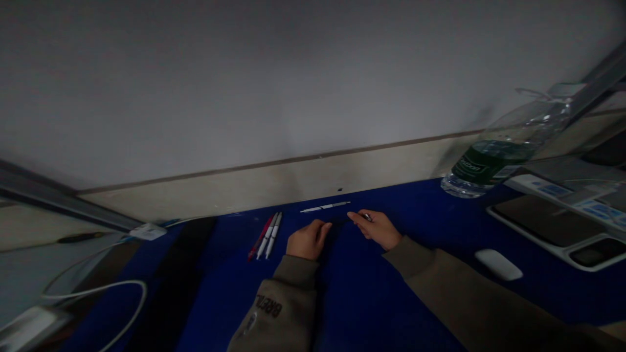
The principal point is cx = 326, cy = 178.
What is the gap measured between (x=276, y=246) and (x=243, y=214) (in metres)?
0.175

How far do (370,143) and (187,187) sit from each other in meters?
0.469

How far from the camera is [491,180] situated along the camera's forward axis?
363 mm

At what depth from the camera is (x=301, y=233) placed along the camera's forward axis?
1.041 ft

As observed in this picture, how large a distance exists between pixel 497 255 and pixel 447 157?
32.6 centimetres

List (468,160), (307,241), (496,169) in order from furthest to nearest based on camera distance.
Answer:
(468,160)
(496,169)
(307,241)

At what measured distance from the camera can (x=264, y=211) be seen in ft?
1.529

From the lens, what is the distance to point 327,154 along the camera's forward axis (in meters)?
0.379

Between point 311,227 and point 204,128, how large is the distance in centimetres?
35.5

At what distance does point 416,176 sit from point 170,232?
2.457 ft

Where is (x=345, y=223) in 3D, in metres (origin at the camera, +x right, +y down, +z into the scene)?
(0.047, 0.149, 0.395)

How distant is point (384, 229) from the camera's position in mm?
316

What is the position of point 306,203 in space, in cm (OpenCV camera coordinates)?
(-5.8, 9.8, 47.3)

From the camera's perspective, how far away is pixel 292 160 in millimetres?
374

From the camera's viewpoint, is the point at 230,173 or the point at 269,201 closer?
the point at 230,173

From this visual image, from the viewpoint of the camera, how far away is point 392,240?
30.1 centimetres

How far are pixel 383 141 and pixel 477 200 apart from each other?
38.8 cm

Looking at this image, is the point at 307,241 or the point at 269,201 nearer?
the point at 307,241

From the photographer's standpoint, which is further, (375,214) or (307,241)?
(375,214)

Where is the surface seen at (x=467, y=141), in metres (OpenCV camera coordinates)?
(0.370, -0.127, 0.416)

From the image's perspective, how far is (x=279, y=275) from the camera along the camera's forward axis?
0.282 metres

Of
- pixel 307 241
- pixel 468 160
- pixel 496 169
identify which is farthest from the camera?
pixel 468 160

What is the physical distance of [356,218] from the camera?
349 mm
